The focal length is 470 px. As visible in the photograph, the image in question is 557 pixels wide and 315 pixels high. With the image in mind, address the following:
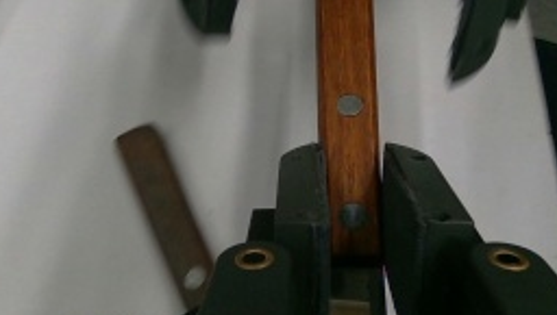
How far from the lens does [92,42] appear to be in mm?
207

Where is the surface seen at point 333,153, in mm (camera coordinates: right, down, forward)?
(11, -1, 95)

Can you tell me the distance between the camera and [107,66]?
201 mm

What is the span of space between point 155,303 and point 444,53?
0.15 metres

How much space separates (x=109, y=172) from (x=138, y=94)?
0.116 feet

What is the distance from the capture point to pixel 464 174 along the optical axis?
0.18 metres

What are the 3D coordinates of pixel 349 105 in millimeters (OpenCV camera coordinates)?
(15, -11, 98)

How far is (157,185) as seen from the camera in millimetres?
164

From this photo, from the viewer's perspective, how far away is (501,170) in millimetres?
177

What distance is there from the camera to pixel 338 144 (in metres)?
0.10

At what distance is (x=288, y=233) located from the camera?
2.79 inches

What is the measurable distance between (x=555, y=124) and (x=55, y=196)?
25.7 centimetres

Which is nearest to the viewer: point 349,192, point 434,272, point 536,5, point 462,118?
point 434,272

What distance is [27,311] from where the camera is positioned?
0.517ft

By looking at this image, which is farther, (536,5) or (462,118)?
(536,5)

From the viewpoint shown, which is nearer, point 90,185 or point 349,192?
point 349,192

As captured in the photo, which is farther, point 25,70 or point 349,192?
point 25,70

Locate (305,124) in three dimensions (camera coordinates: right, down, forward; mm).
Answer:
(11, -13, 187)

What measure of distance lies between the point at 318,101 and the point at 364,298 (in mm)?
42

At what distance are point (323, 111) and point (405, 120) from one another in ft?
0.32

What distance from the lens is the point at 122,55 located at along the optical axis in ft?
0.67

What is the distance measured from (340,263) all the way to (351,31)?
0.05 meters

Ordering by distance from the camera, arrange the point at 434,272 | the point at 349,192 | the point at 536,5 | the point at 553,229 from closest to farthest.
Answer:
the point at 434,272 → the point at 349,192 → the point at 553,229 → the point at 536,5
